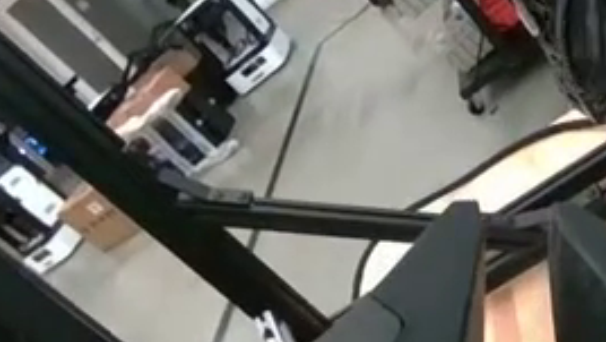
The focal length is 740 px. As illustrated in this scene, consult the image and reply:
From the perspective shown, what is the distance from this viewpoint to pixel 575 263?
0.282ft

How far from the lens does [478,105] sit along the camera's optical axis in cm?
279.2

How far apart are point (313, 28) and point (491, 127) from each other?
3.037 meters

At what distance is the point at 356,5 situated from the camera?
16.906 feet

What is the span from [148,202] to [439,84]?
2731 millimetres

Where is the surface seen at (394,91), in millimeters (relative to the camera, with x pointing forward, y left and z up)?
(3542, -445, 381)

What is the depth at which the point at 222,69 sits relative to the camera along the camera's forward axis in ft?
17.448

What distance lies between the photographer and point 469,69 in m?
2.887

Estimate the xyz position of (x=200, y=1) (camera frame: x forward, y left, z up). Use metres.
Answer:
(5.348, 0.704, 1.200)

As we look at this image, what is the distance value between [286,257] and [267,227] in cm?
251.9

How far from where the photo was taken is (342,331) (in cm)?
6.9

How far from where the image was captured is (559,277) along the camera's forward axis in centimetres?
9.4

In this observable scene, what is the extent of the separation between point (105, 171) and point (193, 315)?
9.342 ft

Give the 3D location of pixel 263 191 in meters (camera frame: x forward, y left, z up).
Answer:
(3.849, 0.182, -0.097)

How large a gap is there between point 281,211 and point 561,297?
0.531 meters

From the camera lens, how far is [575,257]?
8.6 cm

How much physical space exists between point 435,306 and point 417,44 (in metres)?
3.804

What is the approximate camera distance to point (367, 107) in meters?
3.645
